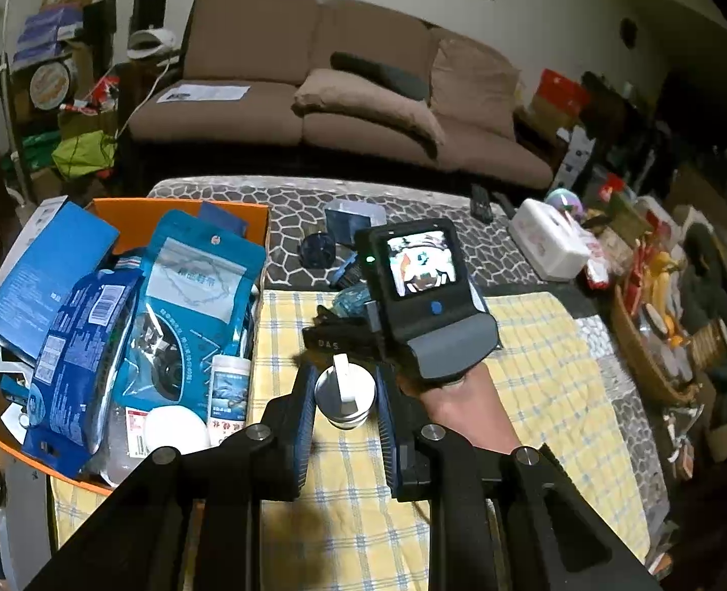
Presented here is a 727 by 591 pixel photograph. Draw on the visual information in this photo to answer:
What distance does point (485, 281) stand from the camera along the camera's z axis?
50.5 centimetres

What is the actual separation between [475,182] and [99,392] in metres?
1.364

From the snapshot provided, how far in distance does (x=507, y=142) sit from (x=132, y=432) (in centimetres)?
176.6

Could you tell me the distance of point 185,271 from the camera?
0.740ft

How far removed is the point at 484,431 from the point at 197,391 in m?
0.206

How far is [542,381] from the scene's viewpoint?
0.384 meters

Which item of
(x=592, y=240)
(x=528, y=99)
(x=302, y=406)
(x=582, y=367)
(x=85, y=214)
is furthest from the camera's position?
(x=528, y=99)

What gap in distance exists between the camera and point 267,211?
324 mm

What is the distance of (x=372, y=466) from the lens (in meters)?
0.260

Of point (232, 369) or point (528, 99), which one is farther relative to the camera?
point (528, 99)

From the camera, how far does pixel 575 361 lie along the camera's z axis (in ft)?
1.403

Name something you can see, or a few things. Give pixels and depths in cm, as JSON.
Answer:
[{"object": "small white pump bottle", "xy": [345, 390], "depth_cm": 10.5}, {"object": "yellow checked cloth", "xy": [540, 386], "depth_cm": 37.8}]

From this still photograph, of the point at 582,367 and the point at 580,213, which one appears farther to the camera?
the point at 580,213

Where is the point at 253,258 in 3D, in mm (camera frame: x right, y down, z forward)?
(-95, -32, 260)

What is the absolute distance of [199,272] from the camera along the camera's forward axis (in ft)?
0.768

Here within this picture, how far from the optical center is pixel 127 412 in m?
0.158

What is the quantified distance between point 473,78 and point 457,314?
1.678m

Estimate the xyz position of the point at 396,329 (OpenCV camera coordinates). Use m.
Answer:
(0.023, 0.023, 0.212)
